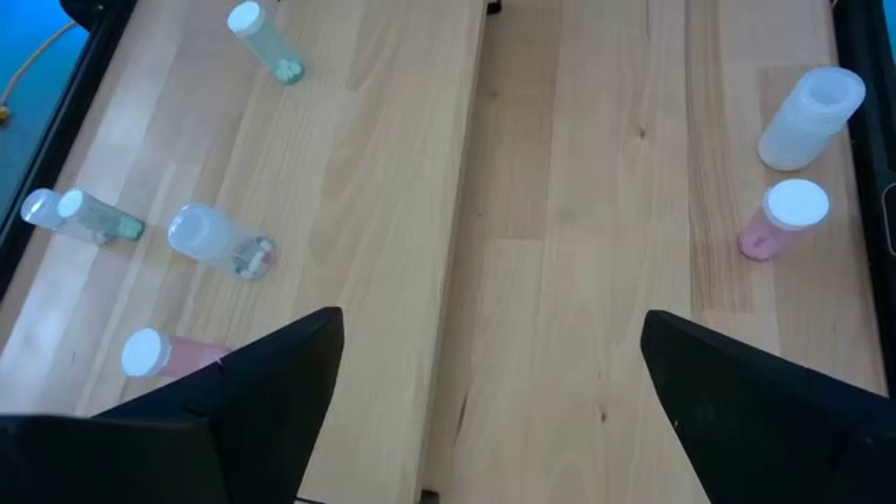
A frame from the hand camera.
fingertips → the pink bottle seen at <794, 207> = 0.21 meters.
